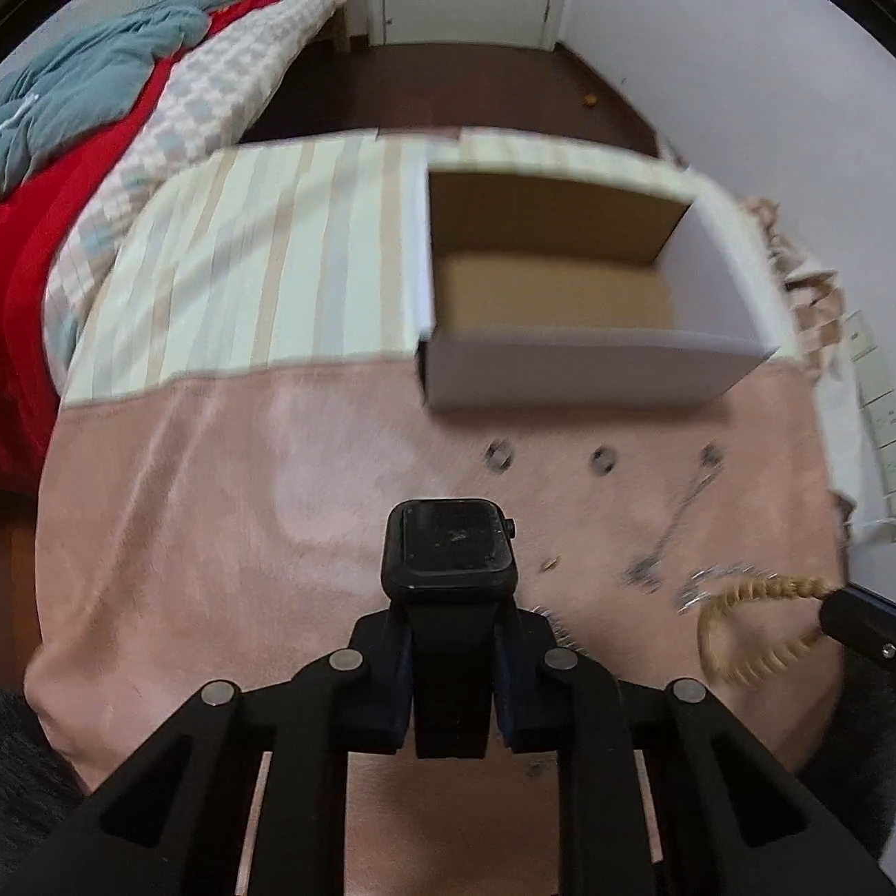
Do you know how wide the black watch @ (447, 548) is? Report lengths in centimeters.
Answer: Maybe 3.2 cm.
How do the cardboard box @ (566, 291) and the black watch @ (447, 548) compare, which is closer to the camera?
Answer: Should be the black watch.
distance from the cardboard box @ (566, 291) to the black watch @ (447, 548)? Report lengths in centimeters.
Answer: Straight line: 21.3 cm.
